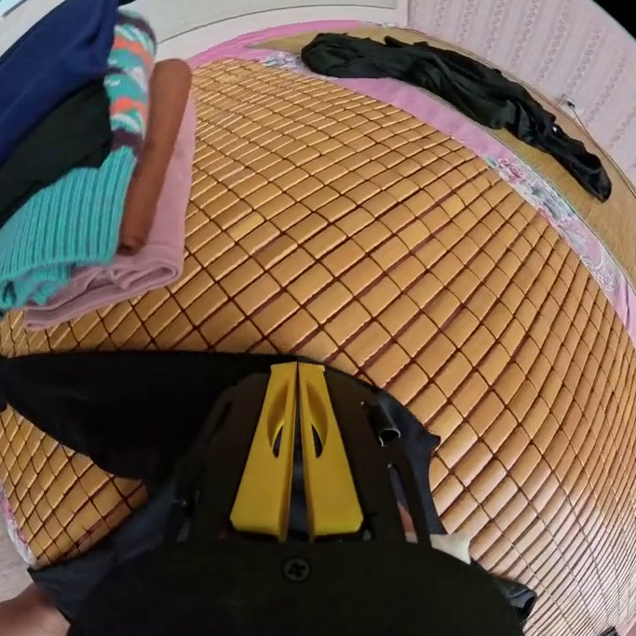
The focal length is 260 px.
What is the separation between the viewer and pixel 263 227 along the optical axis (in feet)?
0.802

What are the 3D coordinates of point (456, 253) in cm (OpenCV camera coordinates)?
(14.1, -6.9, 24.5)

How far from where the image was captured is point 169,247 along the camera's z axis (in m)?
0.201

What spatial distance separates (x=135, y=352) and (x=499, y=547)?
38.6 cm

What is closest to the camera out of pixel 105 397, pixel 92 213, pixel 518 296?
pixel 92 213

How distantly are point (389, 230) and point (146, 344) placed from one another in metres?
0.252

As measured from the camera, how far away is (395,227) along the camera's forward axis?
24.8 centimetres

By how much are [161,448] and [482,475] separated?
27.3cm

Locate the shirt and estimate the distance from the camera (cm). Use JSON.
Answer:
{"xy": [102, 406], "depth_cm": 17.2}

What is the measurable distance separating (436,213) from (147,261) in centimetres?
28.6

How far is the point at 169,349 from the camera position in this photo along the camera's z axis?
20.0cm

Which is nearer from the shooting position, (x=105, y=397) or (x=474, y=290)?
(x=105, y=397)

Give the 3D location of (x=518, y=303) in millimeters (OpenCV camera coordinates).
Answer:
(208, -24, 229)

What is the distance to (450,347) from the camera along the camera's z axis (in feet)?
0.686

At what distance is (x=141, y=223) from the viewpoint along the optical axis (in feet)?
0.585

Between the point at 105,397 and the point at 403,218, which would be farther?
the point at 403,218

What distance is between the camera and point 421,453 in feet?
0.548

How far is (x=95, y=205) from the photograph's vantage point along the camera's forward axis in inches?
4.98
